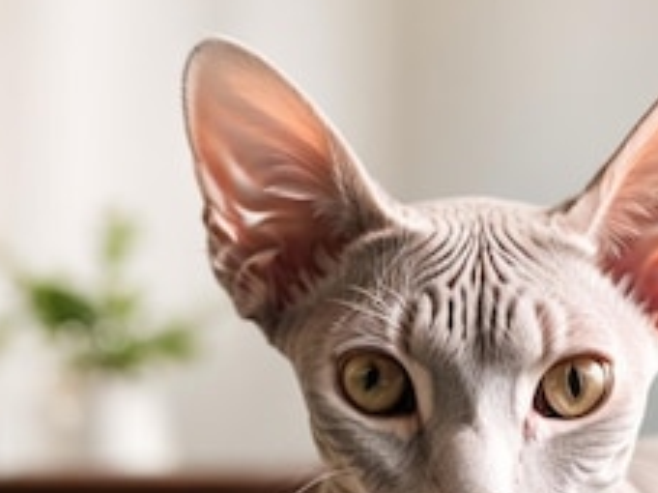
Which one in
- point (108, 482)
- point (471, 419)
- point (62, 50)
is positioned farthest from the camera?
point (62, 50)

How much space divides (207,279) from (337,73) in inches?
17.0

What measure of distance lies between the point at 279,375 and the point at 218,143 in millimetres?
2412

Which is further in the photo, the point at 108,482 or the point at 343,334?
the point at 108,482

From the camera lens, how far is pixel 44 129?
302 cm

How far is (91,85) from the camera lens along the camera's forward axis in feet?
10.0

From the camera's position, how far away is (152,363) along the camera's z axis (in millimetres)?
2677

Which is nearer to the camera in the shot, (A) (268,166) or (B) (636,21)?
(A) (268,166)

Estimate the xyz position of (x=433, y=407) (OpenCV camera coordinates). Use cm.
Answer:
(4, 6, 74)

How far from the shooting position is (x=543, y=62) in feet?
10.7

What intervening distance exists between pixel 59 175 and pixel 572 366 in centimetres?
233

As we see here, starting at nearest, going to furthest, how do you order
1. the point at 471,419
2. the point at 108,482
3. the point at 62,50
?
the point at 471,419, the point at 108,482, the point at 62,50

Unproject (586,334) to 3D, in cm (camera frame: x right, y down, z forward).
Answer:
(11, 4, 76)

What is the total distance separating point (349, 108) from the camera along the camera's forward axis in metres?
3.25

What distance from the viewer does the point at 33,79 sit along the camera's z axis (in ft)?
9.92

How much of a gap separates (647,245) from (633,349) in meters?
0.05

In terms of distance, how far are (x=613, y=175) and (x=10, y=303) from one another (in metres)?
2.28

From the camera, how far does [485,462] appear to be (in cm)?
72

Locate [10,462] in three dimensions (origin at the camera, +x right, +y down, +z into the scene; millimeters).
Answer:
(-498, 338, 2902)

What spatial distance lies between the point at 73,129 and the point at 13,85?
12cm

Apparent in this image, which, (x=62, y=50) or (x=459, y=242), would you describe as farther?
(x=62, y=50)

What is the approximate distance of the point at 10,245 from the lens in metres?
2.99

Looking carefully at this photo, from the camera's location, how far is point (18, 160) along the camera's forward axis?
3.01 metres
